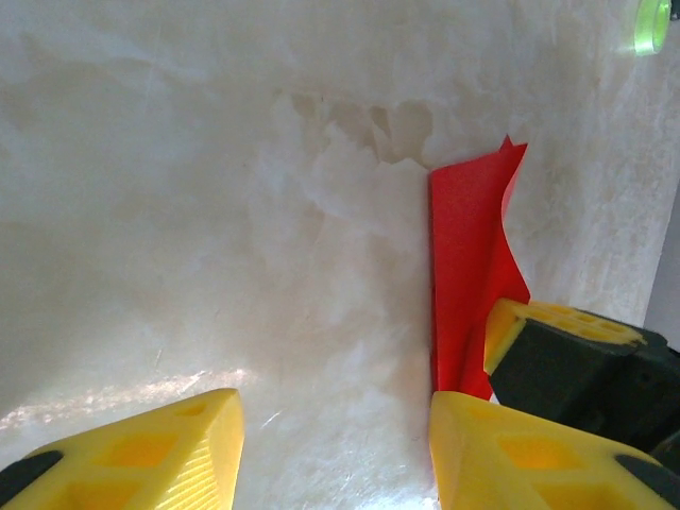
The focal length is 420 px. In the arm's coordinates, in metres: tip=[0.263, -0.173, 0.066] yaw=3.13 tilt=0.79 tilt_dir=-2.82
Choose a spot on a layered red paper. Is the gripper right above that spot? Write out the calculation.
Layered red paper: pixel (475, 271)
Spot straight below the gripper: (218, 339)
Offset right in the image ≈ 0.140 m
Offset up in the image ≈ 0.000 m
Image right, in the arm's axes = (cos(yaw), sin(yaw)) = (cos(3.13), sin(3.13)) = (-1.000, 0.012)
Image up, in the arm's axes = (-sin(yaw), cos(yaw)) = (-0.012, -1.000)
Move = offset right * image right + offset up * image up = 0.140 * (-1.000, 0.012) + 0.000 * (-0.012, -1.000) = (-0.140, 0.002) m
Goal = tip + move = (0.263, -0.173) + (-0.140, 0.002) = (0.123, -0.171) m
Length of the move = sqrt((-0.140)^2 + 0.002^2) = 0.140 m
Lined up (within 0.02 m)? 0.140 >= 0.02, so no
